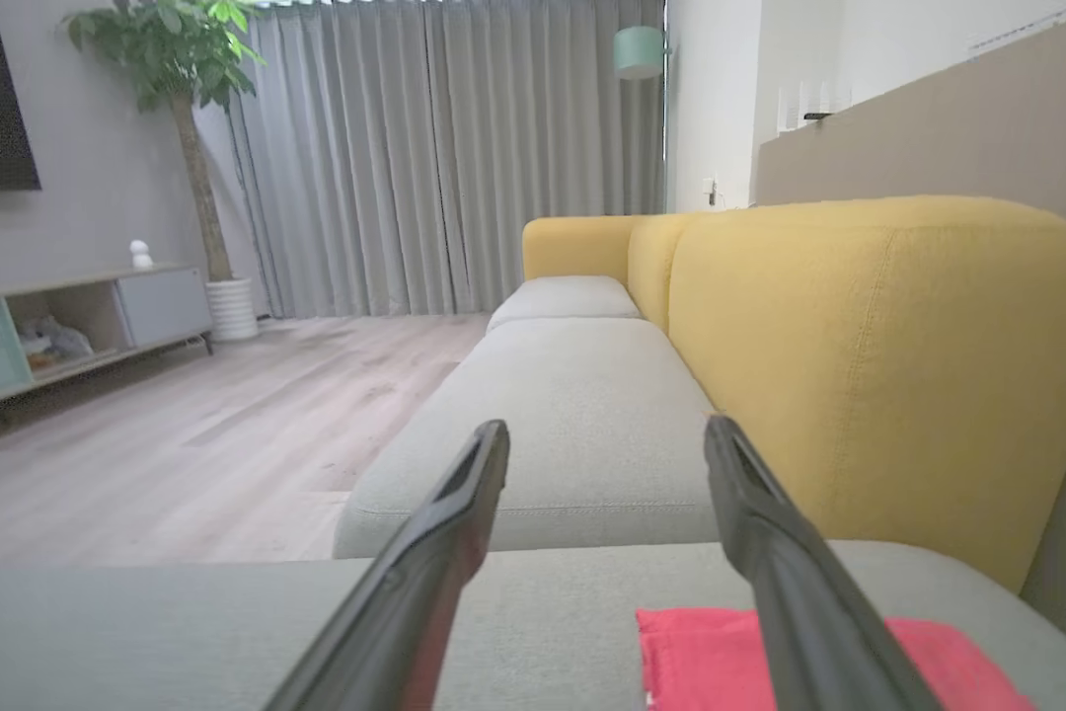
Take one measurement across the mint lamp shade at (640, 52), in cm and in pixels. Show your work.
True size ≈ 27.7 cm
Edge pixels: (614, 52), (663, 52)
Apparent size = 663 − 614 = 49 px
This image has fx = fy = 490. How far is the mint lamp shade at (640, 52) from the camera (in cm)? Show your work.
Distance = focal length × true size ÷ apparent size = 490 × 27.7 ÷ 49 = 277.0 cm
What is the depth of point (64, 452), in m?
1.491
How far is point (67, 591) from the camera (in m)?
0.398
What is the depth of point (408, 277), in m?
3.545
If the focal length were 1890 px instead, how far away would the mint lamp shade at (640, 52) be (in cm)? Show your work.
Distance = focal length × true size ÷ apparent size = 1890 × 27.7 ÷ 49 = 1068.4 cm
